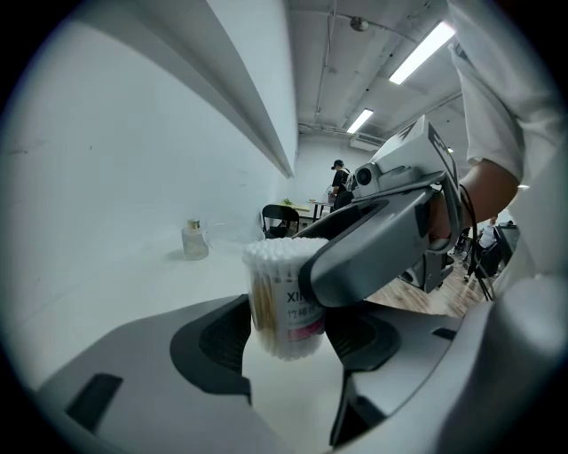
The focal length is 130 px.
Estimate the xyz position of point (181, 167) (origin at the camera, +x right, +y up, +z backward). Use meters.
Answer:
(-0.382, 0.225, -0.397)

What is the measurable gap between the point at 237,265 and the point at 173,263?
16.4 centimetres

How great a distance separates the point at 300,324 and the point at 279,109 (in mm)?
1530

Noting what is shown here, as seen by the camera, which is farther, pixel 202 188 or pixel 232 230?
pixel 232 230

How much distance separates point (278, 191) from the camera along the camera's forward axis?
2545 millimetres

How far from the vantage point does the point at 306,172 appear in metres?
4.226

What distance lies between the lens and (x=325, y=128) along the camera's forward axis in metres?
3.435

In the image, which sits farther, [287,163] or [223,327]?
[287,163]

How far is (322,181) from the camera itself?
4259 mm

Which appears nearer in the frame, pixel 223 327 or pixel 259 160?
pixel 223 327

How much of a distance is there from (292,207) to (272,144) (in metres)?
0.916

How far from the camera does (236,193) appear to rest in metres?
0.897

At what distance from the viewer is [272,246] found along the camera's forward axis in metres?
0.075

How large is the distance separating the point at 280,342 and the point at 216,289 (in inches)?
8.53

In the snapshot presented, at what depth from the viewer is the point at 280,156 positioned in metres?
1.902

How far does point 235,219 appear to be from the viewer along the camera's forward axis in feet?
3.061

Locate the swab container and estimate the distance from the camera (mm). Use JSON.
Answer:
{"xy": [286, 306], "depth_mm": 62}

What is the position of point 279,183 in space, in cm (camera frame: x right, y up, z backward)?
(-12.0, 87.2, -251.4)
